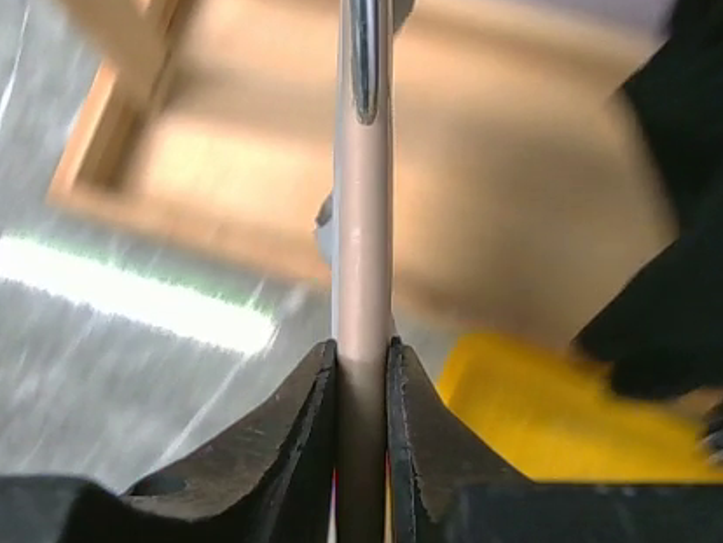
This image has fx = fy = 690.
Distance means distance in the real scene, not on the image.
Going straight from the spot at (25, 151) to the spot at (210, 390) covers 23.9 centimetres.
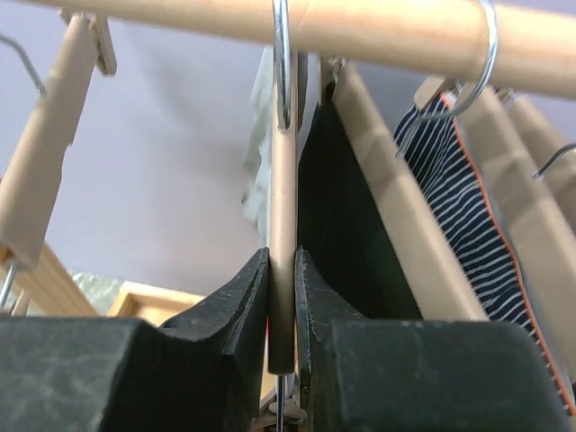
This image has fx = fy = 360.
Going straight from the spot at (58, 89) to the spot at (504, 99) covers 28.4 centimetres.
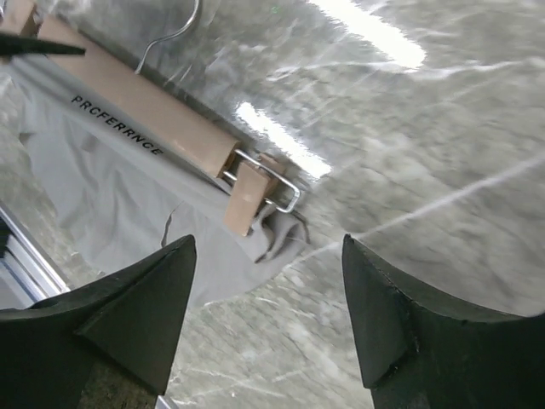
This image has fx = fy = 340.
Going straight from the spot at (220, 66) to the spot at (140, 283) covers 17.0 centimetres.
